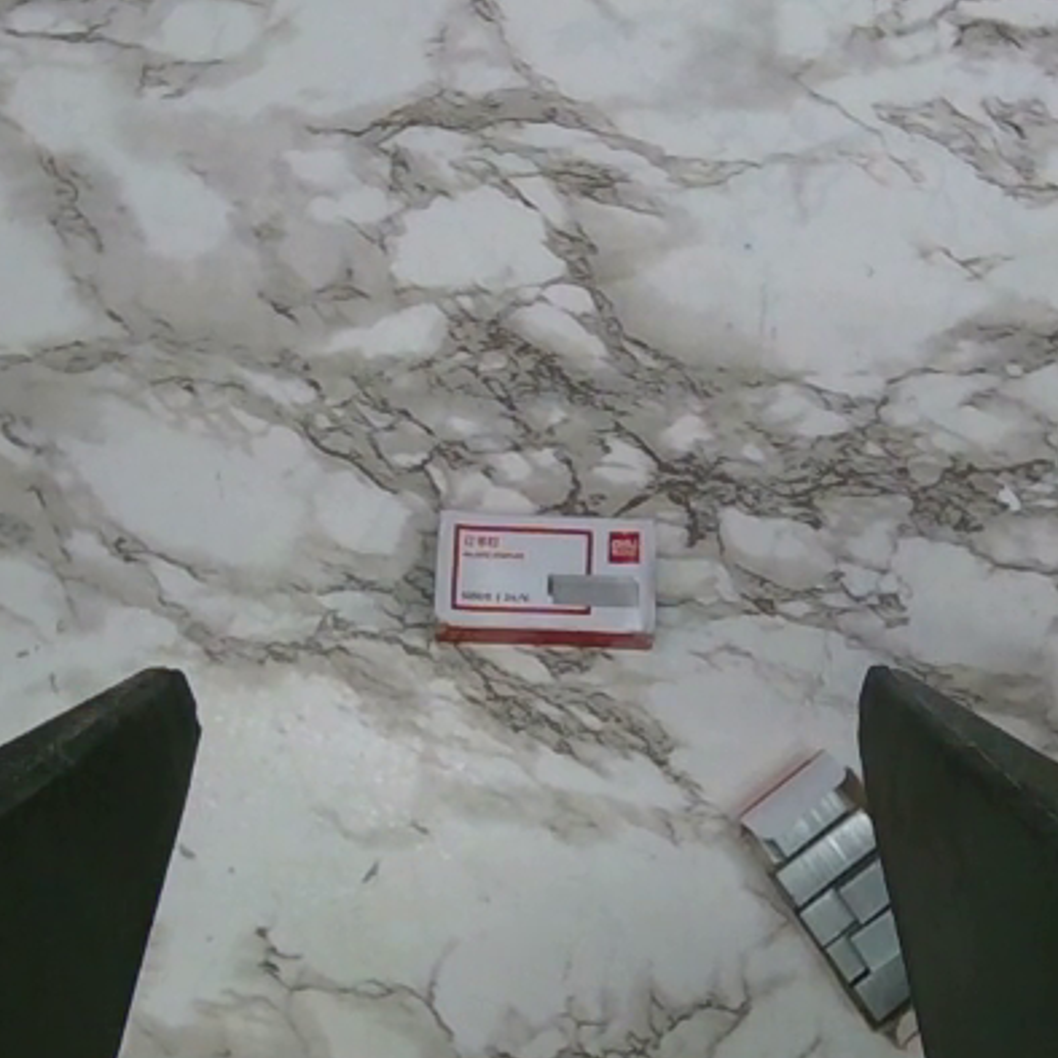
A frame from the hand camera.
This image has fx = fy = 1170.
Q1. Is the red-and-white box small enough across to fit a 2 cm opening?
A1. nope

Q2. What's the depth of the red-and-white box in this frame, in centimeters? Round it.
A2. about 36 cm

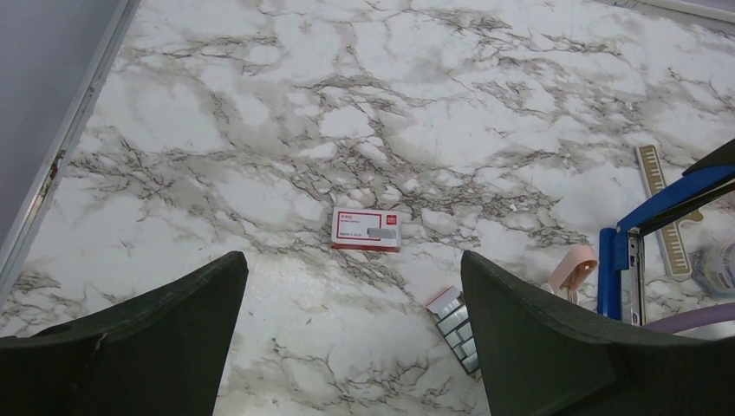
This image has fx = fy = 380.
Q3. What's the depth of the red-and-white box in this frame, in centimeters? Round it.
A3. about 37 cm

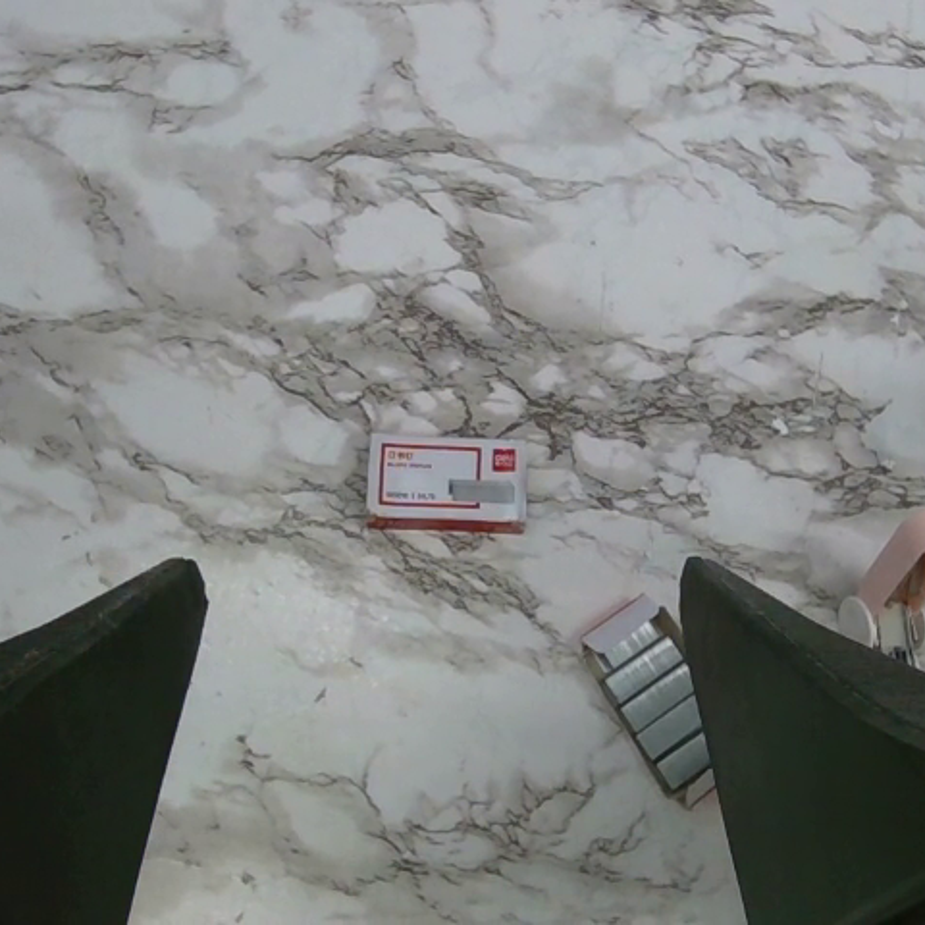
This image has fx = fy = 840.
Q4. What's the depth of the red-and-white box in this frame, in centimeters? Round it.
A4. about 36 cm

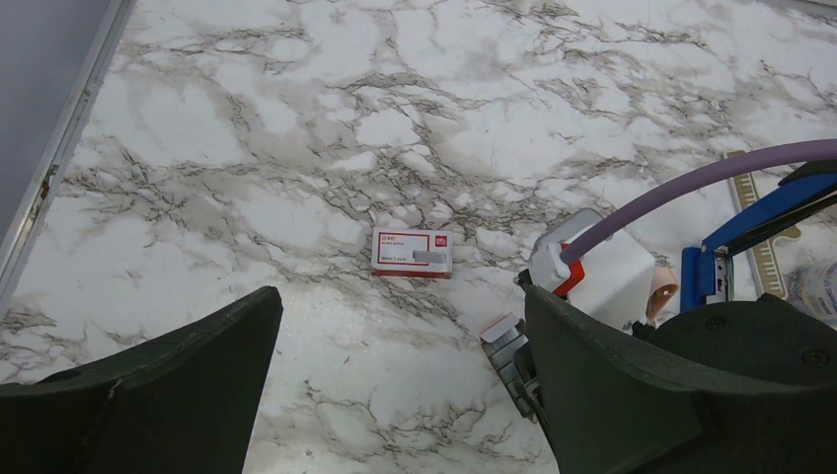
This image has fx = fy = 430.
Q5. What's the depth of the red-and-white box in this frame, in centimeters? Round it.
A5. about 36 cm

